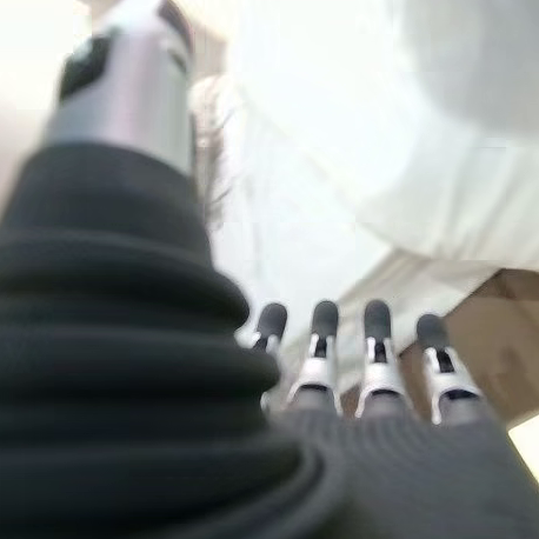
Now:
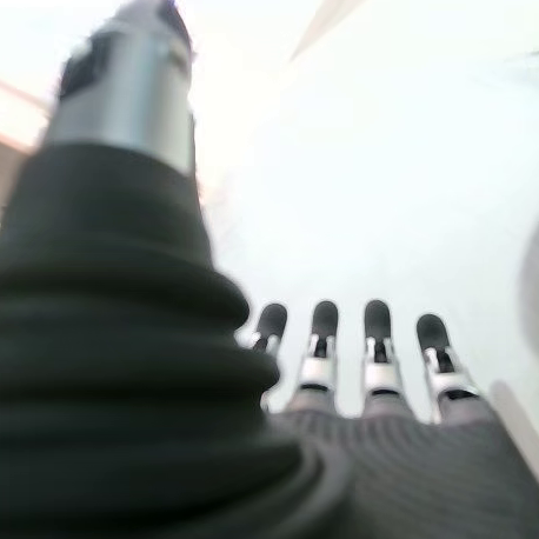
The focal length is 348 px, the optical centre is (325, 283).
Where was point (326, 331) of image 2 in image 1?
on the gripper
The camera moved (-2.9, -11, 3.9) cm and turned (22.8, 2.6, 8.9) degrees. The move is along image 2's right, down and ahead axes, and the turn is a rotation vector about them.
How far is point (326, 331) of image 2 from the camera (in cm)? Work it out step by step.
In image 1: it moves with the camera, so can't triangulate
Depth: about 15.6 cm
